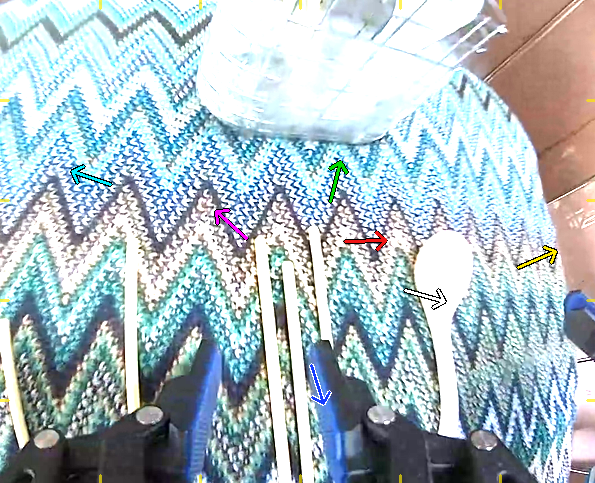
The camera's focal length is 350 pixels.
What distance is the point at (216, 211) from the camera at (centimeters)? 18.0 cm.
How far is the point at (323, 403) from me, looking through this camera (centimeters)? 9.5 cm, roughly.
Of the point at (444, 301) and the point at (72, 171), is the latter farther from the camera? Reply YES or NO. NO
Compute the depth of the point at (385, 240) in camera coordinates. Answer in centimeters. I'd say 21.7 cm.
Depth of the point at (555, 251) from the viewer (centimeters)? That's 31.0 cm.
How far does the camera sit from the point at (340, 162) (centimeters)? Somewhere near 22.4 cm.
